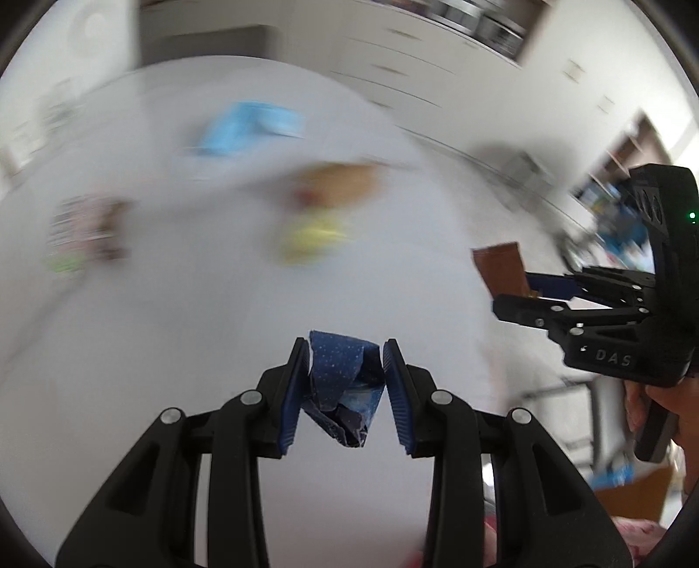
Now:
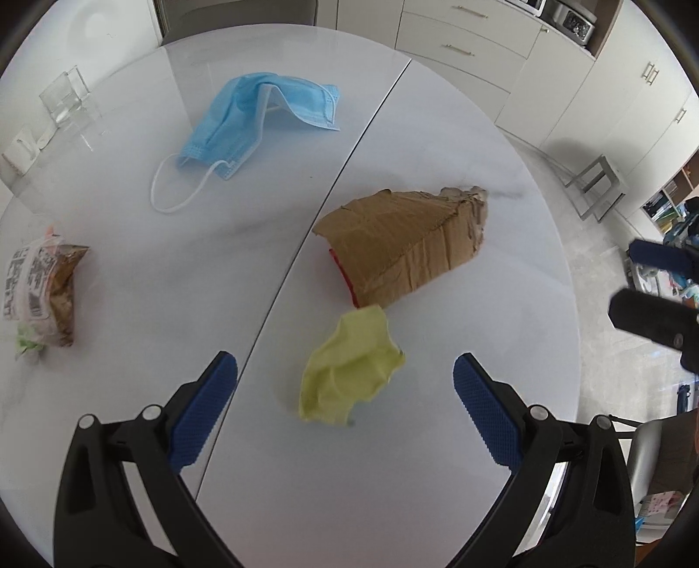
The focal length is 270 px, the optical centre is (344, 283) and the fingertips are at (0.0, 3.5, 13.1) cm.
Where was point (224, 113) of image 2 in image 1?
[228, 124]
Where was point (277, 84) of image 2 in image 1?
[262, 108]
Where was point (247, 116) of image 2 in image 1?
[243, 126]
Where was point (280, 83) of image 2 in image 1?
[264, 108]
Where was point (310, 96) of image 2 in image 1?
[287, 117]
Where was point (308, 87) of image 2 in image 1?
[284, 111]
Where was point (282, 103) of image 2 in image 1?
[267, 120]
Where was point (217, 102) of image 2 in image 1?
[221, 116]
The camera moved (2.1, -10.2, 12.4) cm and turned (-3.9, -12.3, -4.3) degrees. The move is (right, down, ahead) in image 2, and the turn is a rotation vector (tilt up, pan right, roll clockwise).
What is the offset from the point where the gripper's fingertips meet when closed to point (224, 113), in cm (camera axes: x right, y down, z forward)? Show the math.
Same point in image 1: (228, 124)
Lens distortion: too large to triangulate
Estimated depth ≈ 16.0 cm
Right of the camera ≈ -9.1 cm
Down from the camera ≈ -12.9 cm
Offset = (right, down, depth) - fingertips = (-9.1, -12.9, 16.0) - (0.0, 3.5, 13.1) = (-9.1, -16.4, 2.9) cm
Between the fingers? no
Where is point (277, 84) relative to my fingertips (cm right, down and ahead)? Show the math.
Same point in image 1: (262, 108)
Lens distortion: too large to triangulate
Estimated depth ≈ 15.7 cm
Right of the camera ≈ -5.0 cm
Down from the camera ≈ -14.9 cm
Offset = (right, down, depth) - fingertips = (-5.0, -14.9, 15.7) - (0.0, 3.5, 13.1) = (-5.0, -18.4, 2.6) cm
Between the fingers? no
